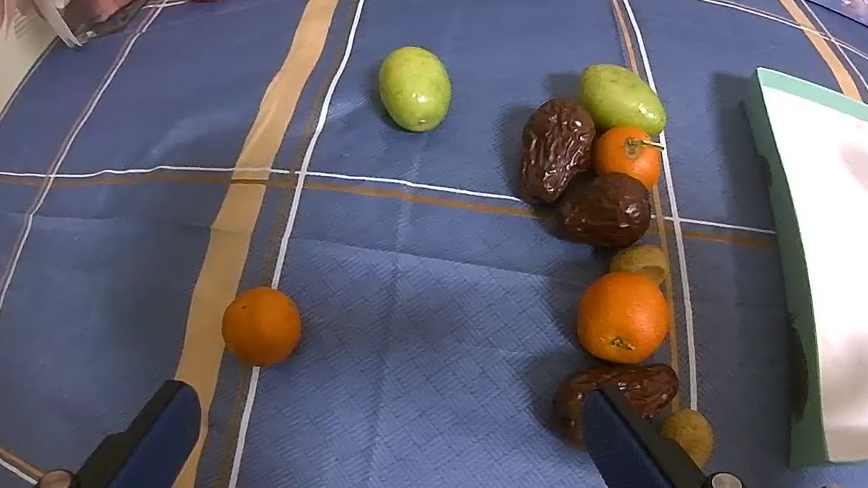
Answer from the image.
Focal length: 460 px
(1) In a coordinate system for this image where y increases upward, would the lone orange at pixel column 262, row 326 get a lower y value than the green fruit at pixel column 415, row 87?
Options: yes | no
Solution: yes
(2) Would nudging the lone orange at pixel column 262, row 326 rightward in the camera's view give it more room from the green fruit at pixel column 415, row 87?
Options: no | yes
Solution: no
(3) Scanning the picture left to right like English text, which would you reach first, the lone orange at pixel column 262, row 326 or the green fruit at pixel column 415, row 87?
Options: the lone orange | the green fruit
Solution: the lone orange
